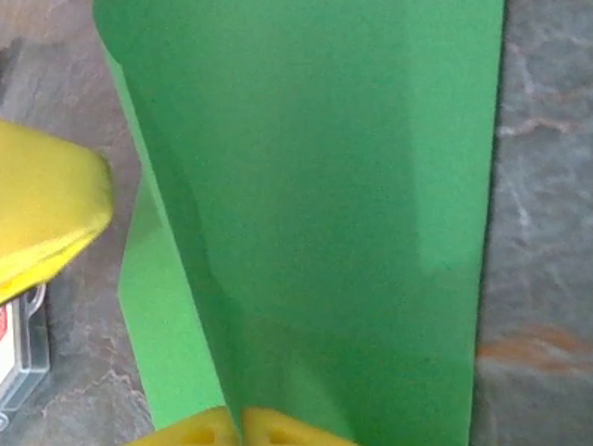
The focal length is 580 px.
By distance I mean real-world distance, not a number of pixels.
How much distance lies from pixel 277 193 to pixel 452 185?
0.115 ft

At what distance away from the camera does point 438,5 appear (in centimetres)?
10.2

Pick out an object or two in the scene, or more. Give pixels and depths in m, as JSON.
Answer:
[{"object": "paper", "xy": [344, 163], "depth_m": 0.108}]

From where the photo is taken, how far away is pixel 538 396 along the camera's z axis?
3.15 inches

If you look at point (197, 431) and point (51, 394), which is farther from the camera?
point (51, 394)

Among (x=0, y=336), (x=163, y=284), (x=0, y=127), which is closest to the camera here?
(x=0, y=127)

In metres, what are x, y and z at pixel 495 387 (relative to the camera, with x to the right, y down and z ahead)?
(0.028, 0.023, 0.084)

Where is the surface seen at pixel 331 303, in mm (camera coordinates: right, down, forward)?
(6, 14, 104)

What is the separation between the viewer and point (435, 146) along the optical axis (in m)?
0.098

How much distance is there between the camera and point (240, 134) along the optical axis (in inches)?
4.84

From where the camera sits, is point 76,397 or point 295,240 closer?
point 295,240

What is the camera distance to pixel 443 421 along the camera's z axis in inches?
3.47

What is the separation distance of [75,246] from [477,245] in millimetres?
81

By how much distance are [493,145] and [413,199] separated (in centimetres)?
1.5

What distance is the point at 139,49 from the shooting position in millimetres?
139

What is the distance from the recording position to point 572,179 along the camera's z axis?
0.269 feet

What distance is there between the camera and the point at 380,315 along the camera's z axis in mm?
98

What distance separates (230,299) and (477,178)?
5.2 centimetres
